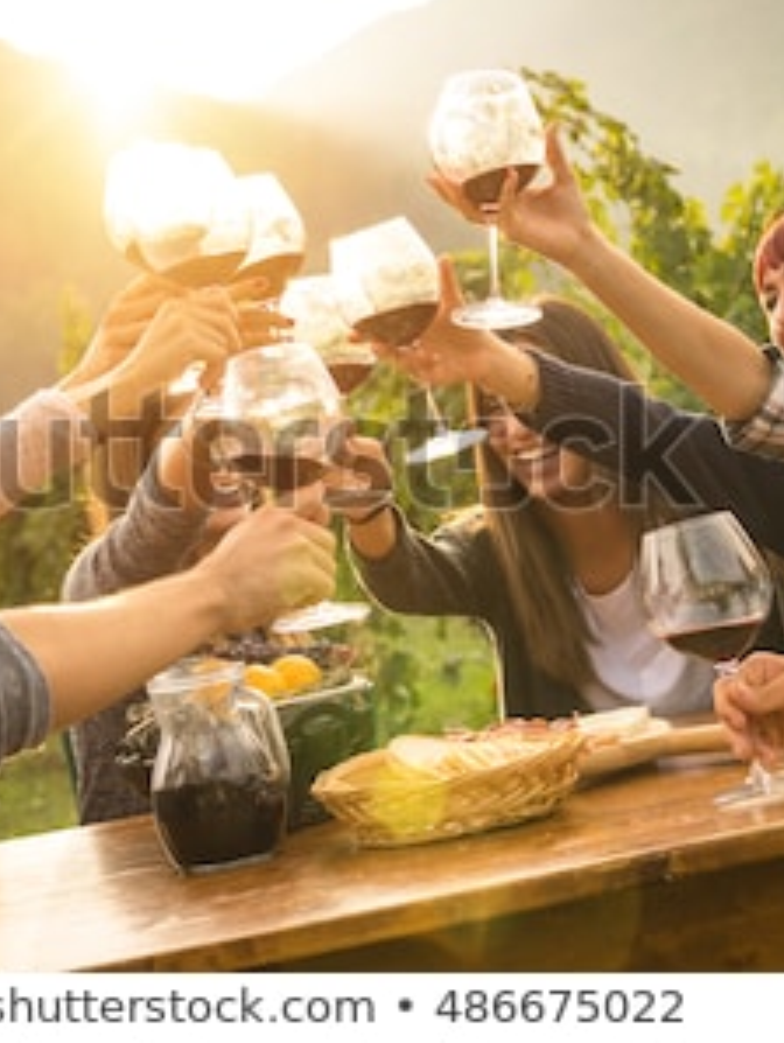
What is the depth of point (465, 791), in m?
1.292
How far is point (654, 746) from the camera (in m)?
1.483
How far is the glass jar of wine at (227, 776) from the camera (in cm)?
132.1
